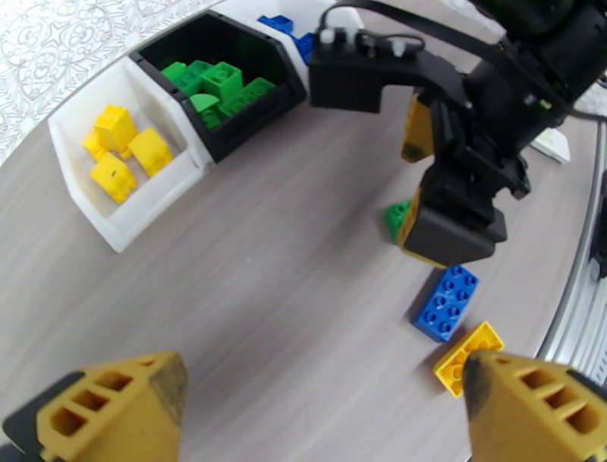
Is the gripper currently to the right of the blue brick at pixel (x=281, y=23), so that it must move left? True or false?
true
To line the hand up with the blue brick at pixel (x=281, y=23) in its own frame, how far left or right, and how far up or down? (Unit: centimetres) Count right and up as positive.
(-5.1, 15.7)
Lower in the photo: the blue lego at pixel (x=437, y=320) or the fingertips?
the fingertips
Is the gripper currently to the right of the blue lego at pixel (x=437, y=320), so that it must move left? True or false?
false
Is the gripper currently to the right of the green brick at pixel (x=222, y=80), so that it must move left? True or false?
true
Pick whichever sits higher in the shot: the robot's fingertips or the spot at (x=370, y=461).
the robot's fingertips
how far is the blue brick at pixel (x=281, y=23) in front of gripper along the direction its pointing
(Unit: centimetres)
41.7
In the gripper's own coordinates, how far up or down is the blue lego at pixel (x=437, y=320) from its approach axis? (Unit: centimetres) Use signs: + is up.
-9.1
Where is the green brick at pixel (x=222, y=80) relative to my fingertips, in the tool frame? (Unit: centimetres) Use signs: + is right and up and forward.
(-10.1, 7.6, 28.1)
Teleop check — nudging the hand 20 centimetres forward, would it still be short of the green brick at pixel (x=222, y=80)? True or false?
true
